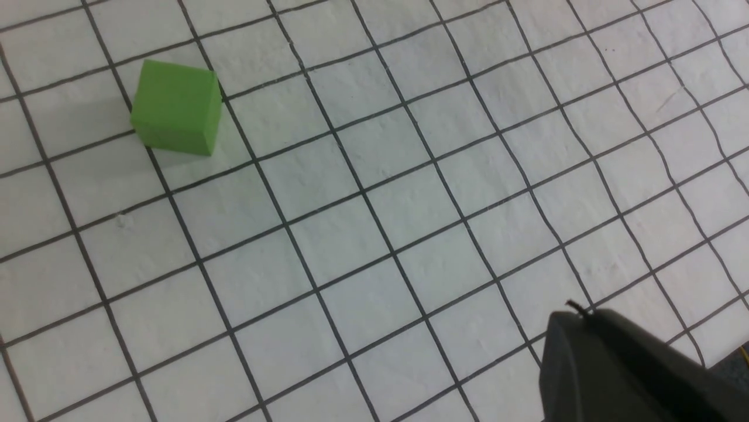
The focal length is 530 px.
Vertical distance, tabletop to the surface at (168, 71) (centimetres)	3.4
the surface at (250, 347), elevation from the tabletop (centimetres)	0.0
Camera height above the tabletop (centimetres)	28.5
